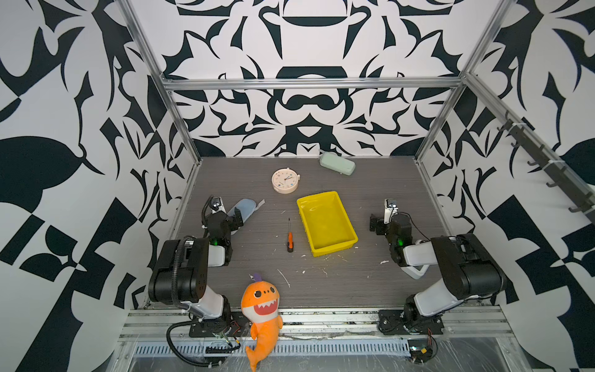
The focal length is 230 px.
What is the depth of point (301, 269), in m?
0.87
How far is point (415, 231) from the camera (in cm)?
83.4
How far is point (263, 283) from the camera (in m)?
0.77
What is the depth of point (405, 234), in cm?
74.0
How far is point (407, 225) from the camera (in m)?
0.73
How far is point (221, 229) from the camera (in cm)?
73.1
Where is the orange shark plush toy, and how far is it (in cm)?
(259, 303), 71.3 cm
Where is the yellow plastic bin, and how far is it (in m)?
(329, 228), 0.987 m
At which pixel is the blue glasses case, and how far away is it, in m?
(247, 206), 1.018 m
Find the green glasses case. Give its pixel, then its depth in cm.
(330, 161), 119.3 cm
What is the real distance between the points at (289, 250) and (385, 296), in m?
0.37
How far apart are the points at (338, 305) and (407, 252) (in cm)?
30.1
